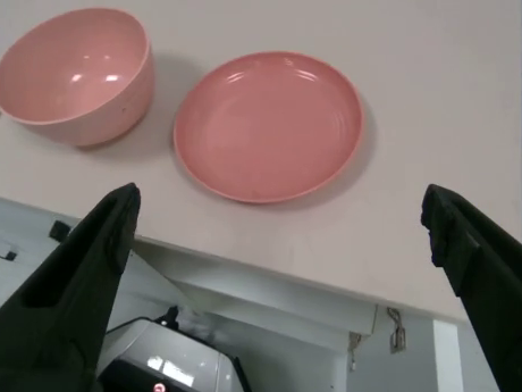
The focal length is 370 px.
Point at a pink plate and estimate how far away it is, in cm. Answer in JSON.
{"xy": [268, 125], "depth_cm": 34.7}
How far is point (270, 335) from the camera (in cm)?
98.3
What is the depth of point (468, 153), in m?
0.305
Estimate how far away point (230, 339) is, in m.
0.999
